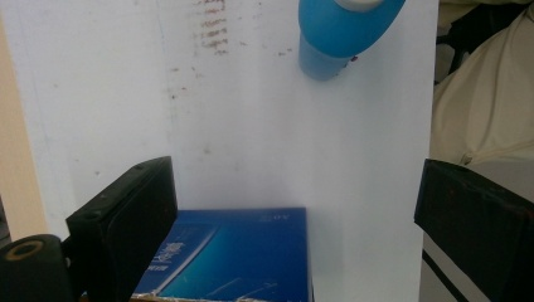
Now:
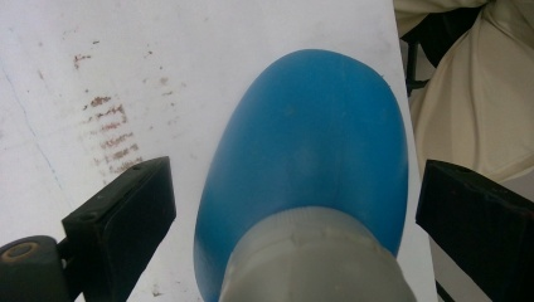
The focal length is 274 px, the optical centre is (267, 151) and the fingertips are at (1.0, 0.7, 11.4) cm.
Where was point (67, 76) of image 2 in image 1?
out of view
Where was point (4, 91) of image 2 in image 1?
out of view
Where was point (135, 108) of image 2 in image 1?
[232, 1]
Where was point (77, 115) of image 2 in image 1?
out of view
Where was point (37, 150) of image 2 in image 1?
[156, 18]
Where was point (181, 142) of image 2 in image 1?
[258, 34]
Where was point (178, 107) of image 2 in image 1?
[263, 6]
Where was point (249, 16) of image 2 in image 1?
out of view
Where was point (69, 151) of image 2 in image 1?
[178, 24]
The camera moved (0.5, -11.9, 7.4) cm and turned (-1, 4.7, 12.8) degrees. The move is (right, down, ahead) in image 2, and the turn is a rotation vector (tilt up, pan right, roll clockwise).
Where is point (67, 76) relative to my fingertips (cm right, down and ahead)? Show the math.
In image 1: out of view, so can't triangulate
Estimated depth ~ 20.6 cm
Right of the camera ~ -15.2 cm
Down from the camera ~ -5.8 cm
From the fingertips = (right, down, depth) - fingertips = (-15.2, -5.8, 20.6) - (1.0, 0.7, 11.4) = (-16.2, -6.5, 9.2) cm
Between the fingers? no
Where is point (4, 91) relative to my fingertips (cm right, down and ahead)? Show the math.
In image 1: out of view, so can't triangulate
Estimated depth ~ 20.6 cm
Right of the camera ~ -19.9 cm
Down from the camera ~ -4.6 cm
From the fingertips = (right, down, depth) - fingertips = (-19.9, -4.6, 20.6) - (1.0, 0.7, 11.4) = (-20.9, -5.3, 9.2) cm
Between the fingers? no
